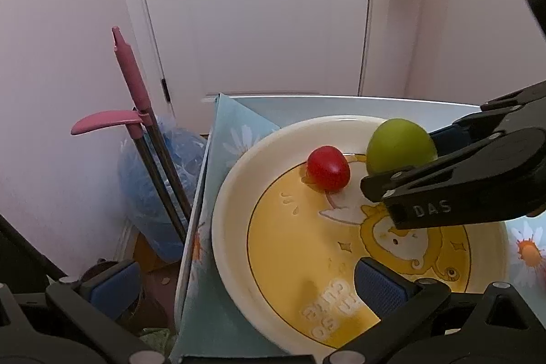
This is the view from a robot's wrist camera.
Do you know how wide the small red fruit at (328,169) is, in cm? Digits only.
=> 3
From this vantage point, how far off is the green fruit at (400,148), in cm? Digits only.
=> 20
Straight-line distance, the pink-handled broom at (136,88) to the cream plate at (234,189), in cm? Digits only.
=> 24
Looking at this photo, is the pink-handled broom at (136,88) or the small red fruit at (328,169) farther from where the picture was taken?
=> pink-handled broom
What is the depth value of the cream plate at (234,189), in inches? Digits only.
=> 9
